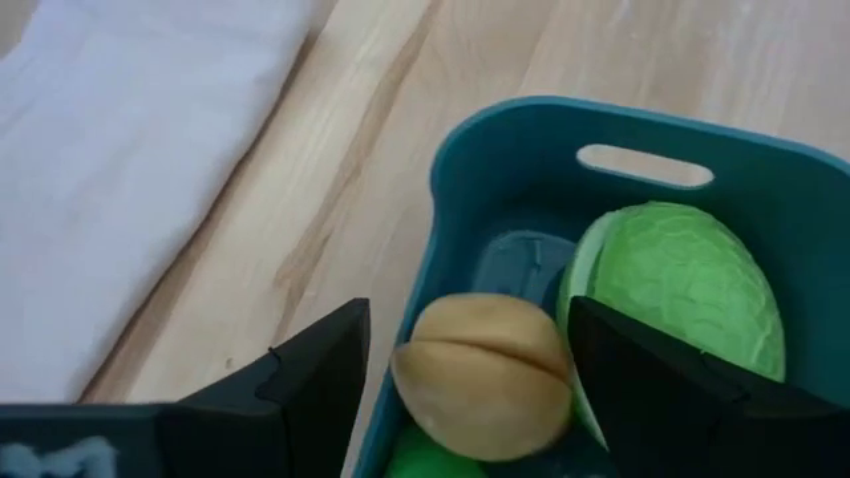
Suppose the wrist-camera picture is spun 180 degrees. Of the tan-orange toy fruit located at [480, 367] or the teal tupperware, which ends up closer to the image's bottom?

the teal tupperware

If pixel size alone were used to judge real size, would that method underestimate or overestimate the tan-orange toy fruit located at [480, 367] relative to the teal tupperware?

overestimate

